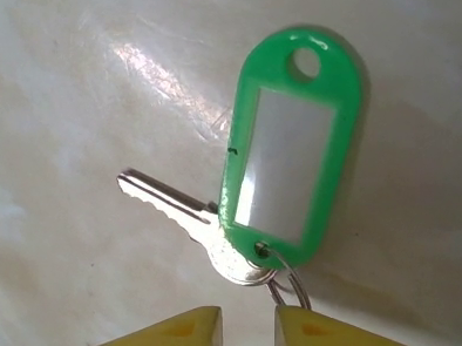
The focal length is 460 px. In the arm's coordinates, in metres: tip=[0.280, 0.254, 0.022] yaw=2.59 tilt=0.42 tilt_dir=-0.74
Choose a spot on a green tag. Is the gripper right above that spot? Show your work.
Green tag: pixel (287, 149)
Spot straight below the gripper: (271, 291)
Error right in the picture ≈ 0.003 m
Error up in the picture ≈ 0.035 m
Picture right, in the arm's axes = (cos(yaw), sin(yaw)) = (cos(2.59), sin(2.59)) = (-0.852, 0.524)
Picture up, in the arm's axes = (-sin(yaw), cos(yaw)) = (-0.524, -0.852)
Move = error right × picture right + error up × picture up = 0.003 × (-0.852, 0.524) + 0.035 × (-0.524, -0.852) = (-0.021, -0.028) m
New position = tip + move = (0.280, 0.254) + (-0.021, -0.028) = (0.259, 0.226) m
Distance to move = √((-0.021)² + (-0.028)²) = 0.035 m
Lined up (within 0.02 m)? 0.035 ≥ 0.02, so no
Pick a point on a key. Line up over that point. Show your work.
Key: pixel (170, 202)
Spot straight below the gripper: (271, 291)
Error right in the picture ≈ -0.024 m
Error up in the picture ≈ 0.018 m
Picture right, in the arm's axes = (cos(yaw), sin(yaw)) = (cos(2.59), sin(2.59)) = (-0.852, 0.524)
Picture up, in the arm's axes = (-sin(yaw), cos(yaw)) = (-0.524, -0.852)
Move = error right × picture right + error up × picture up = -0.024 × (-0.852, 0.524) + 0.018 × (-0.524, -0.852) = (0.011, -0.028) m
New position = tip + move = (0.280, 0.254) + (0.011, -0.028) = (0.291, 0.226) m
Distance to move = √(0.011² + (-0.028)²) = 0.030 m
Lined up before moving (within 0.02 m)? 0.030 ≥ 0.02, so no
